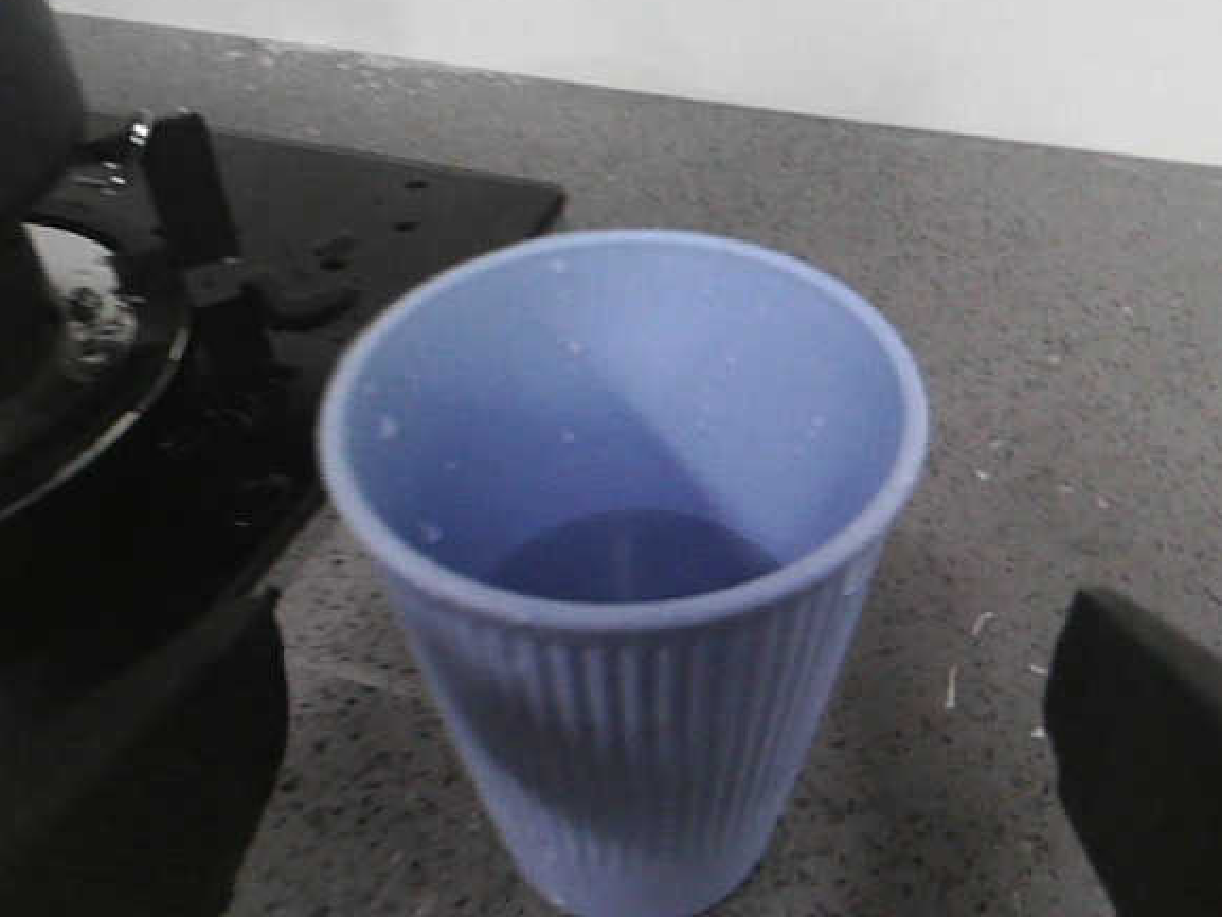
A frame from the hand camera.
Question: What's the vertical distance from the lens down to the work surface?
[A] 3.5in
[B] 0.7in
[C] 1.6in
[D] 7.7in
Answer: D

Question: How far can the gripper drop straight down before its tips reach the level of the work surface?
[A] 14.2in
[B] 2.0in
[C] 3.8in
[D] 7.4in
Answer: C

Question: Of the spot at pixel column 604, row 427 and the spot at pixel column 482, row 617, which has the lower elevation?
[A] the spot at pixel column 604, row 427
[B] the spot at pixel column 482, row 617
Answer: A

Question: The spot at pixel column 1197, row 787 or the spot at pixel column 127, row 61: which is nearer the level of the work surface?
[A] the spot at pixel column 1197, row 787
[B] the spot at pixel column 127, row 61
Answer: B

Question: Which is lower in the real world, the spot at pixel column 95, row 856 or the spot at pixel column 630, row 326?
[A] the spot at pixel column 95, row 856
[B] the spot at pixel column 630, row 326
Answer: B

